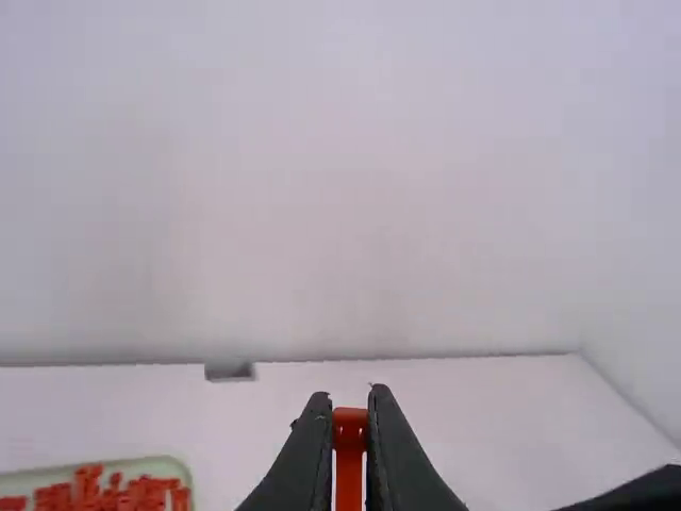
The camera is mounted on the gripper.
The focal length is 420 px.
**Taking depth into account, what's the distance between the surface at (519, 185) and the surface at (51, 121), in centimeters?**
54.8 cm

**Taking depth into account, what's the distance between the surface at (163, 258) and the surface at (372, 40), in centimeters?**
30.9 cm

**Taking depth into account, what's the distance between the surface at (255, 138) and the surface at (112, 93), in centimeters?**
12.7 cm

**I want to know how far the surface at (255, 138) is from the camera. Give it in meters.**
0.412 m

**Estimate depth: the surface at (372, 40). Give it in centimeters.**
39.9 cm

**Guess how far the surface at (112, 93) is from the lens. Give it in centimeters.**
34.6 cm

